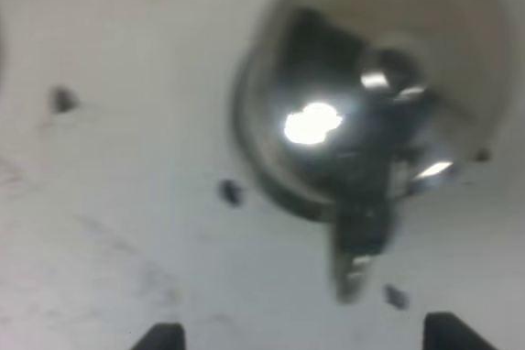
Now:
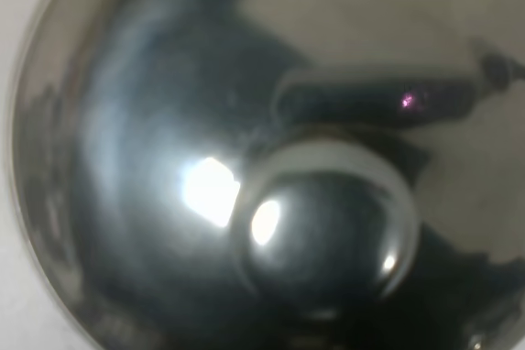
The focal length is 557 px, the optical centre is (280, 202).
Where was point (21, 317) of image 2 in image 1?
[176, 226]
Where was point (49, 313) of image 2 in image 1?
[194, 223]
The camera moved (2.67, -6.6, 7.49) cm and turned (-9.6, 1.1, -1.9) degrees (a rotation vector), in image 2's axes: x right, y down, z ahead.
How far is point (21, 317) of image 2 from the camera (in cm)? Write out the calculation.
Same point in image 1: (176, 226)
Lens distortion: small
Corrected for the turn = (176, 226) rotated by (9.6, -1.1, 1.9) degrees = (165, 129)
Shift in y = 129 - 317 = -188 px
Pixels from centre = 129 - 202 = -73 px
Depth = (focal length * move down - pixels from centre * move ahead) / shift = (557 * (-6.6) - (-73) * 7.49) / (-188) = (-3676.2 - (-546.77)) / (-188) = -3129.43 / (-188) = 16.6 cm
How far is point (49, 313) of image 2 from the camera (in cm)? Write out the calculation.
Same point in image 1: (194, 223)
Lens distortion: small
Corrected for the turn = (194, 223) rotated by (9.6, -1.1, 1.9) degrees = (183, 126)
Shift in y = 126 - 313 = -187 px
Pixels from centre = 126 - 202 = -76 px
Depth = (focal length * move down - pixels from centre * move ahead) / shift = (557 * (-6.6) - (-76) * 7.49) / (-187) = (-3676.2 - (-569.24)) / (-187) = -3106.96 / (-187) = 16.6 cm
